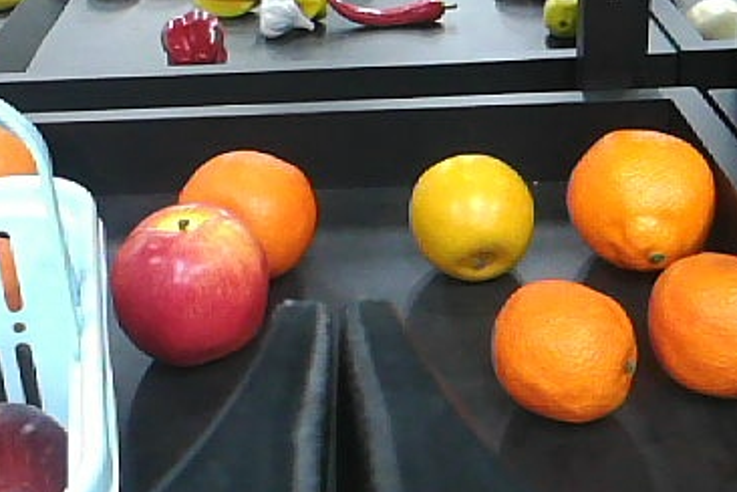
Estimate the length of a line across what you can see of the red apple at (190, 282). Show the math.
Actual size ≈ 9.7 cm
Edges: (176, 204), (205, 361)
Size in the image = √((205 - 176)² + (361 - 204)²) = 160 px
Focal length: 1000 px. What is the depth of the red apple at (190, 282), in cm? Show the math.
Depth = focal length × actual size / size in the image = 1000 × 9.7 / 160 = 60.6 cm
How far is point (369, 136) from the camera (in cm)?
81.0
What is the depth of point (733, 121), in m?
0.731
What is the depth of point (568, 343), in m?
0.508
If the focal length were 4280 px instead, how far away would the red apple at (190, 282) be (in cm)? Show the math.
Depth = focal length × actual size / size in the image = 4280 × 9.7 / 160 = 259.5 cm
